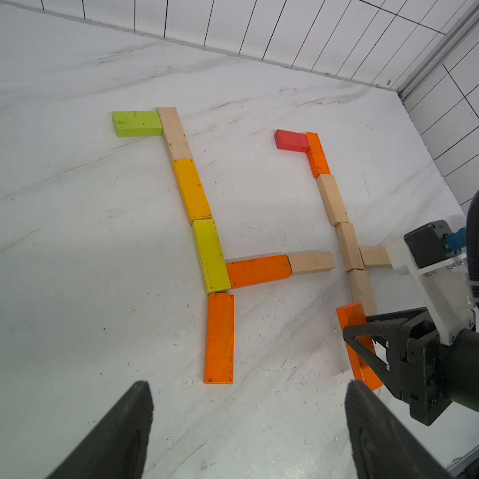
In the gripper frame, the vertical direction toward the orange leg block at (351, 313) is down.
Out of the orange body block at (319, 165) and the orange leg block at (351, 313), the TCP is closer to the orange leg block.
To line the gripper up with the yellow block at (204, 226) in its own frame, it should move 4.8 centimeters left and 5.1 centimeters down.
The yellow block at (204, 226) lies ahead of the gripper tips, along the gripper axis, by 24.9 centimeters.
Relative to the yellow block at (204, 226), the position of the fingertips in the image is lower.
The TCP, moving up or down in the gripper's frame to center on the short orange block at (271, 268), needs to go 10.2 centimeters down.
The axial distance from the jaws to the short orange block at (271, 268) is 23.7 centimeters.
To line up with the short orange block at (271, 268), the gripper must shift right.
